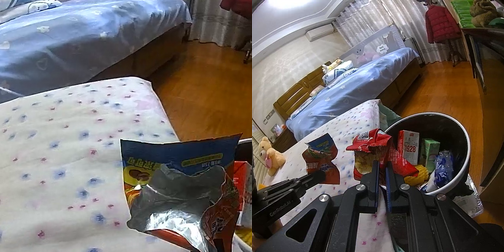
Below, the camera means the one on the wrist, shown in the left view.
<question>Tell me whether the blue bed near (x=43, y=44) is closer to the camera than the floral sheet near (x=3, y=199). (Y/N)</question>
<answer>N.</answer>
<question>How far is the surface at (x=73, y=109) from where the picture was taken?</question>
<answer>34.6 cm.</answer>
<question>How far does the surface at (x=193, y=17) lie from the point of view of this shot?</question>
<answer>232.5 cm.</answer>
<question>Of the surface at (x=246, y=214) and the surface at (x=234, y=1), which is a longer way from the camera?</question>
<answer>The surface at (x=234, y=1).</answer>
